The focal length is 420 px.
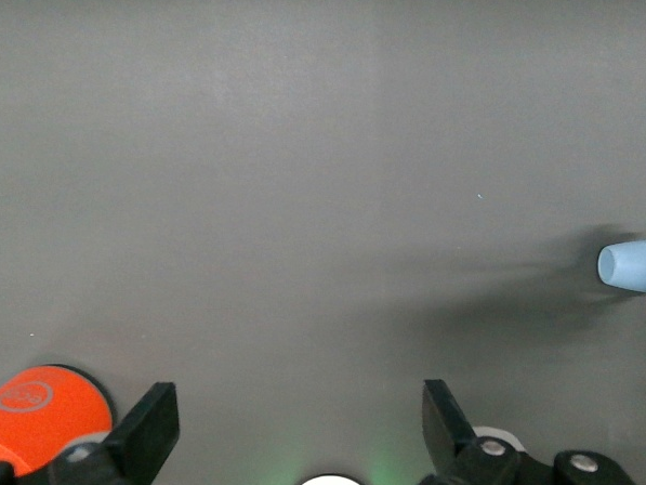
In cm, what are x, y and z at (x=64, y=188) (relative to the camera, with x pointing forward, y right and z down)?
(61.4, -37.8, -7.8)

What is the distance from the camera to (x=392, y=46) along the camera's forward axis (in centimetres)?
54.5

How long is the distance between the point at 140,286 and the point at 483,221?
20.39 inches

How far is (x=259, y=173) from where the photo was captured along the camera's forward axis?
0.592 meters

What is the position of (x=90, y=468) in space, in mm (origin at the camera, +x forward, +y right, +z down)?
(101, -57, 55)

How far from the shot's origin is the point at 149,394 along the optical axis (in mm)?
137

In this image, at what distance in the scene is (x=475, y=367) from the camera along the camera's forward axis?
2.095ft

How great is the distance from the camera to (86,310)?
2.154 ft

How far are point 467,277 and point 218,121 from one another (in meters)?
0.418

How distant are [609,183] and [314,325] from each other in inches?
18.20

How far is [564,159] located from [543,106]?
0.077 metres

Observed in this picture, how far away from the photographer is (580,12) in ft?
1.718

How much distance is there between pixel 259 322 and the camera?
64.3 cm

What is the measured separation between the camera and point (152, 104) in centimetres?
58.0

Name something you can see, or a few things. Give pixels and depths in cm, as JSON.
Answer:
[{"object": "orange-red can", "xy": [31, 413], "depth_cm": 57.6}]

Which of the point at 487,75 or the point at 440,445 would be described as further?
the point at 487,75

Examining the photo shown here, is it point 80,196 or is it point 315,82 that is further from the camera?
point 80,196

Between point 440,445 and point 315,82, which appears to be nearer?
point 440,445
